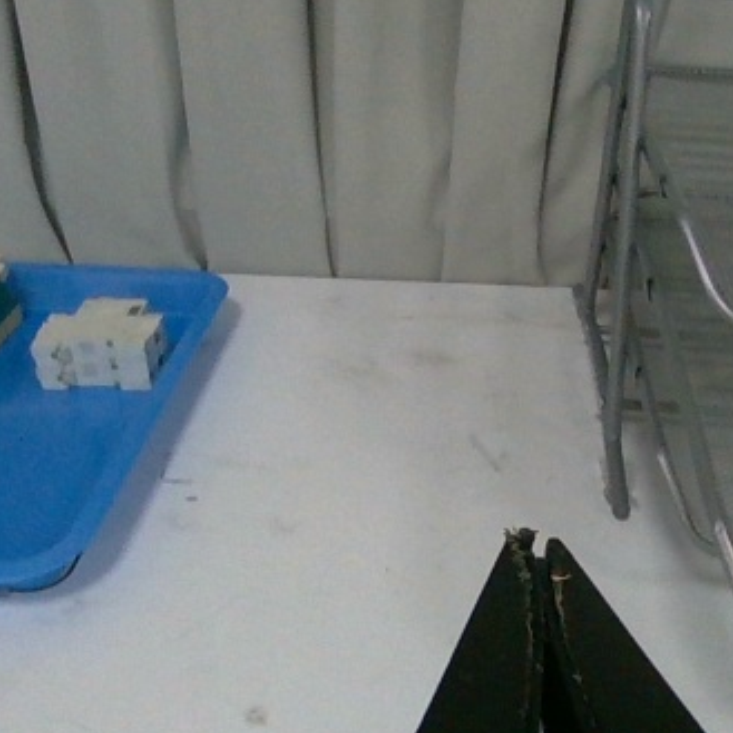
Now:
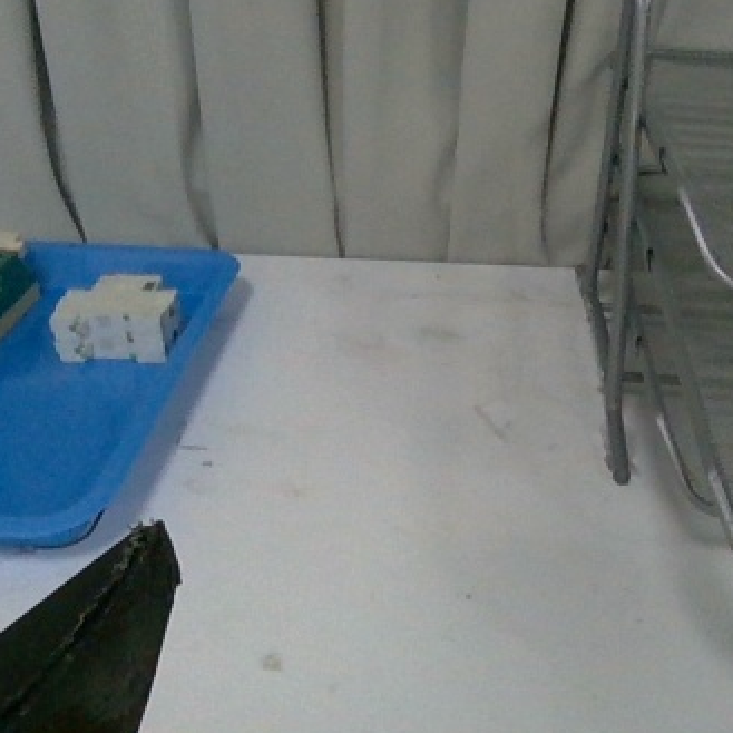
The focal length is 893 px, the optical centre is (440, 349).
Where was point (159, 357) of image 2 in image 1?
[143, 385]
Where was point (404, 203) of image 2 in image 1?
[397, 223]
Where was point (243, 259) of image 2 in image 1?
[233, 280]
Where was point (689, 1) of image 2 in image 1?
[689, 18]
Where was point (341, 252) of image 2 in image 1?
[333, 272]
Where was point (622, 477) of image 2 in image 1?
[622, 512]
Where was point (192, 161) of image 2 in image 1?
[180, 180]
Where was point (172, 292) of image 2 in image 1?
[158, 317]
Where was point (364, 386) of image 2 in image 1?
[355, 415]
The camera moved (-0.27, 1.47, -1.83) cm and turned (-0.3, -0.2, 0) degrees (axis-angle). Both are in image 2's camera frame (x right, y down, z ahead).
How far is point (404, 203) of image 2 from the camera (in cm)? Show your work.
In image 1: (397, 223)
Lens distortion: small
Corrected for the turn = (397, 223) rotated by (0.3, 0.2, 0) degrees = (400, 218)
Shift in y = 218 - 203 = 15 px
Pixels from centre = 218 - 349 = -131 px
Depth = (focal length * move down - pixels from centre * move ahead) / shift = (893 * 1.47 - (-131) * (-1.83)) / 15 = (1312.71 - 239.73) / 15 = 1072.98 / 15 = 71.5 cm
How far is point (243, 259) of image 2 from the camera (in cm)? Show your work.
In image 1: (233, 280)
Lens distortion: small
Corrected for the turn = (233, 280) rotated by (0.3, 0.2, 0) degrees = (236, 275)
Shift in y = 275 - 259 = 16 px
Pixels from centre = 275 - 349 = -74 px
Depth = (focal length * move down - pixels from centre * move ahead) / shift = (893 * 1.47 - (-74) * (-1.83)) / 16 = (1312.71 - 135.42) / 16 = 1177.29 / 16 = 73.6 cm
